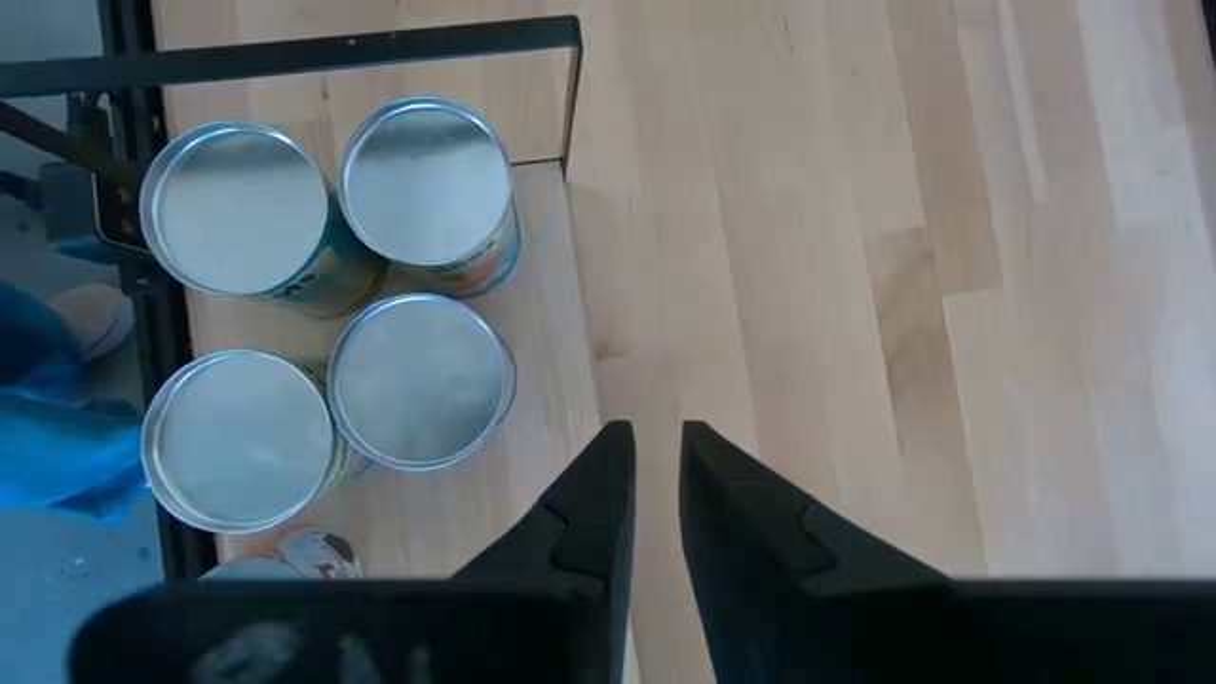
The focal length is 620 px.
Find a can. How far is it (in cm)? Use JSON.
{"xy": [424, 171], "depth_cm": 24.4}
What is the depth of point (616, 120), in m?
0.40
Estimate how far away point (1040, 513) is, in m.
0.41
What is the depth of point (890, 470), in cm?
40.3
